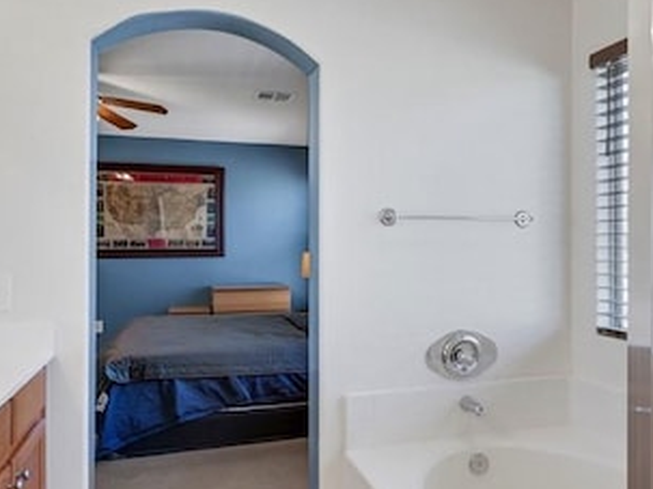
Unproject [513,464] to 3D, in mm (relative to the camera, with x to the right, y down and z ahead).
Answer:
(728, 843, 2173)

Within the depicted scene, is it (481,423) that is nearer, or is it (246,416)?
(481,423)

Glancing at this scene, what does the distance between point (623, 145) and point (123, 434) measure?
9.69ft

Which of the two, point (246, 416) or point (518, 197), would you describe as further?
point (246, 416)

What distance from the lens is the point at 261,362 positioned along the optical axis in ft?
11.8

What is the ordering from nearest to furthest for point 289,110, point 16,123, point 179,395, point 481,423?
1. point 16,123
2. point 481,423
3. point 179,395
4. point 289,110

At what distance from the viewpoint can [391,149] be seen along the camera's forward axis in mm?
2269

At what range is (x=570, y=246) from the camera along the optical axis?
2456 millimetres

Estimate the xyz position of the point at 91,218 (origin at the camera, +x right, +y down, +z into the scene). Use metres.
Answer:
(-0.77, -0.09, 2.05)

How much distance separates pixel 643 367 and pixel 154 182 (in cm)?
574

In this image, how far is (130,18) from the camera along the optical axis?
2.06 meters

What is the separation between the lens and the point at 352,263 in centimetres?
224

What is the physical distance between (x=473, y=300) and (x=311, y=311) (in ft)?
2.18

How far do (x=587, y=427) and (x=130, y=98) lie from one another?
387 centimetres

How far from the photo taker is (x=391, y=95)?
227cm

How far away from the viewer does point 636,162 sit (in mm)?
728

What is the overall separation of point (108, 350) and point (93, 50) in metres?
2.37

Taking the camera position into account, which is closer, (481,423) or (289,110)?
(481,423)

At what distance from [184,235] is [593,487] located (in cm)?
484

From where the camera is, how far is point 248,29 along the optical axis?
220cm

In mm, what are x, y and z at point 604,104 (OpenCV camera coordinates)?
(1174, -588, 2318)

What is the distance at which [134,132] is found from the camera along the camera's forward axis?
19.1ft

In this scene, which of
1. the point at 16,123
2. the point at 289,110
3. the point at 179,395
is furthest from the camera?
the point at 289,110
